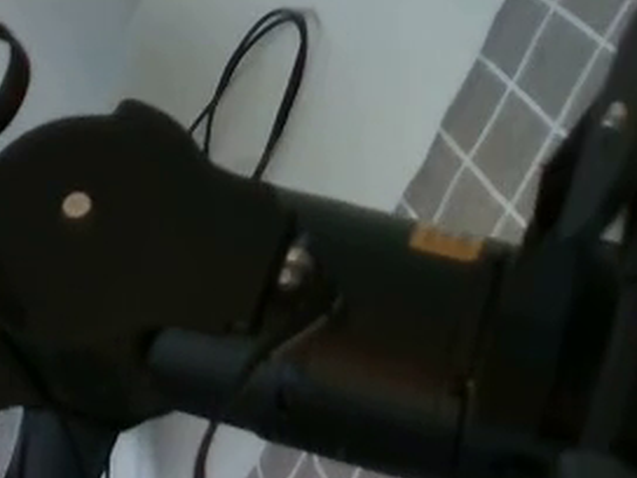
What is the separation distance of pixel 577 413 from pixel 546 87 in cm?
33.7

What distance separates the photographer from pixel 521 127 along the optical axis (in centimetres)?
60.9

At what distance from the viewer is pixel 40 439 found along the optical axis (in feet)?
3.340

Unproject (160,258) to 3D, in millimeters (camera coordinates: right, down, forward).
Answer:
(-34, 4, 303)

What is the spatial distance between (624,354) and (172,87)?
84.2cm

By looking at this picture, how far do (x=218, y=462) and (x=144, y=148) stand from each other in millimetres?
481

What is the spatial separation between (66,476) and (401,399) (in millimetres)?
700

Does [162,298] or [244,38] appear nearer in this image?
[162,298]

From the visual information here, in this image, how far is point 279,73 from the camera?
87.5 cm

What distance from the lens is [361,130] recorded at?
748mm

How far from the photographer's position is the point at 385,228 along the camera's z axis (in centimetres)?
30.5

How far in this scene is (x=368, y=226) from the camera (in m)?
0.305

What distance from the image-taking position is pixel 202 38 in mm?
1032

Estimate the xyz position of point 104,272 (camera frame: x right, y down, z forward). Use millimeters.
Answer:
(-46, 7, 304)

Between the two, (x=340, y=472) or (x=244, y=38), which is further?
(x=244, y=38)

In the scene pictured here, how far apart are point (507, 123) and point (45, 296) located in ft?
1.153

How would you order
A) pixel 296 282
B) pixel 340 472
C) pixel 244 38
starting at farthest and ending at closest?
pixel 244 38 > pixel 340 472 > pixel 296 282

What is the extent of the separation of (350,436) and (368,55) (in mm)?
488

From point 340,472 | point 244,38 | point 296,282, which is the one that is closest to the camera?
point 296,282

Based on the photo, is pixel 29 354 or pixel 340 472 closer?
pixel 29 354

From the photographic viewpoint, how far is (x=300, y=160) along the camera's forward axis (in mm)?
807

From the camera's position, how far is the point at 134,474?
87.6 centimetres

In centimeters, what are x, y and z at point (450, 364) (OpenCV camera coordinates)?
(2.7, 2.5, 29.0)
